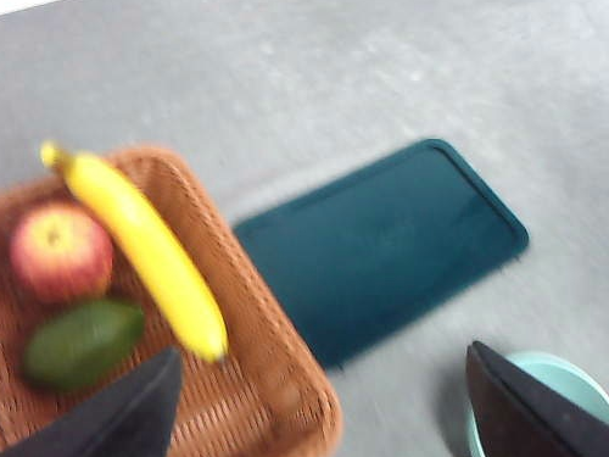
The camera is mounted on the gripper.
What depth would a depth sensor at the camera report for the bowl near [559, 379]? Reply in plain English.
Looks like 17.9 inches.

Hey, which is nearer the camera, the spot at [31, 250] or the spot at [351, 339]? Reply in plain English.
The spot at [31, 250] is nearer.

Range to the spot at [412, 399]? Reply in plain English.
Approximately 17.9 inches.

